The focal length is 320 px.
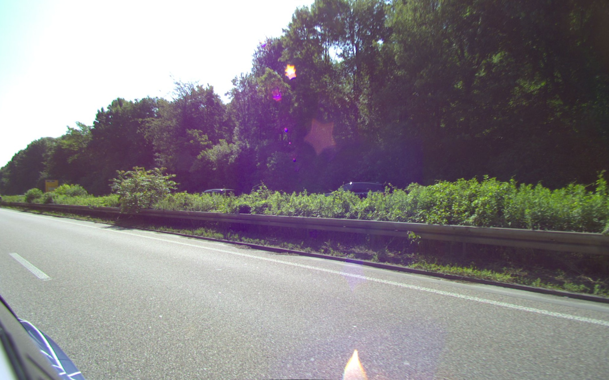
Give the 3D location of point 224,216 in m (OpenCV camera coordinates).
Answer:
(-2.54, 0.90, 10.65)

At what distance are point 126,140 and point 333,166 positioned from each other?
187 ft

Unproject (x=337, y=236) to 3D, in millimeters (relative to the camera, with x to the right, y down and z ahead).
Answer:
(981, 1221, 8295)

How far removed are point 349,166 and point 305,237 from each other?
20.1 metres

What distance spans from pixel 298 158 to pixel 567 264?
26.5 metres

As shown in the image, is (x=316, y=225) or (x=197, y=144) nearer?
(x=316, y=225)

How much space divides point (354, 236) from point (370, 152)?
20360mm

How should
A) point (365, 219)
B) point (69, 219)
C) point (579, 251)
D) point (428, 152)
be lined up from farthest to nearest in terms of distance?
point (428, 152), point (69, 219), point (365, 219), point (579, 251)

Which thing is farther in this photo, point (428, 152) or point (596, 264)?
point (428, 152)

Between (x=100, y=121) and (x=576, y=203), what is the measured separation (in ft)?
271

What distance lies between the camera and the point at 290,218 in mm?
9054

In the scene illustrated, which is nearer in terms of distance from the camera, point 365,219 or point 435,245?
point 435,245

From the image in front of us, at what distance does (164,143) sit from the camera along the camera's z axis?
49997 mm

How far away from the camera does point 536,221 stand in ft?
18.0

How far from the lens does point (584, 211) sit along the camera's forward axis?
17.0ft

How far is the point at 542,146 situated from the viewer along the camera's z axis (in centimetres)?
1865

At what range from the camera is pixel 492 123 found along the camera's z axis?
66.8ft

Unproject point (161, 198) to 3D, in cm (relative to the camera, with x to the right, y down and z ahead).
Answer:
(-689, 47, 1577)

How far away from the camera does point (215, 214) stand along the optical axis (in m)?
11.3

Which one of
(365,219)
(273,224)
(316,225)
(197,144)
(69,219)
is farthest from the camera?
(197,144)

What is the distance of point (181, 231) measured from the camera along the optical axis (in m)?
12.4

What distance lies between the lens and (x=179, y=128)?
50848 mm

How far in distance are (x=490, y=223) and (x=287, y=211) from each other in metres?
5.30
